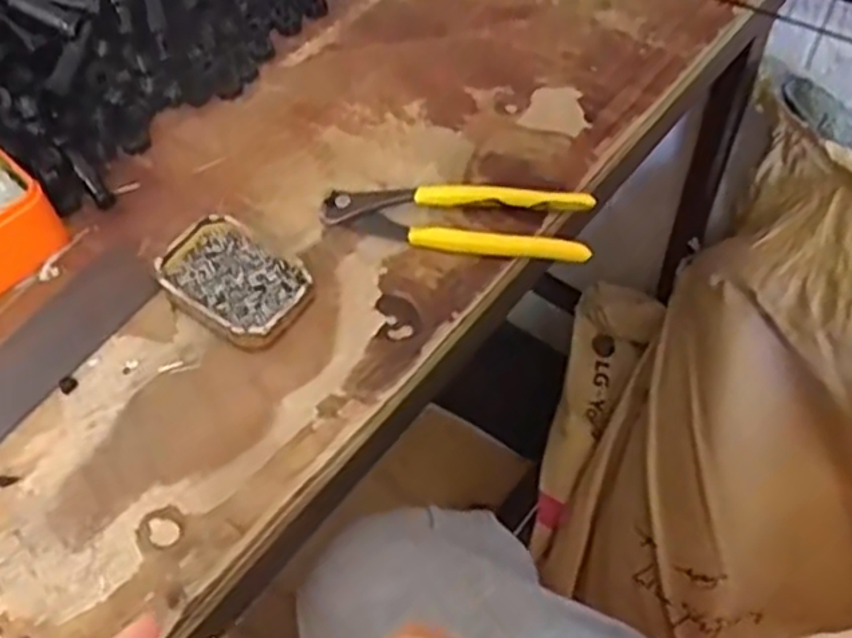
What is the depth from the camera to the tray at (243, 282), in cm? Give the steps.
Edges: (172, 242), (294, 320)
True size parallel to the image plane ≈ 8.7 cm
Size in pixels = sqrt((294 - 172)^2 + (320 - 242)^2) = 145 px
Focal length ≈ 830 px
Distance = focal length * true size / size in pixels = 830 * 8.7 / 145 = 49.8 cm
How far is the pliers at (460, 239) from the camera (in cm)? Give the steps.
Edges: (328, 223), (587, 244)
True size parallel to the image plane ≈ 16.0 cm
Size in pixels = sqrt((587 - 328)^2 + (244 - 223)^2) = 260 px
Distance = focal length * true size / size in pixels = 830 * 16.0 / 260 = 51.1 cm
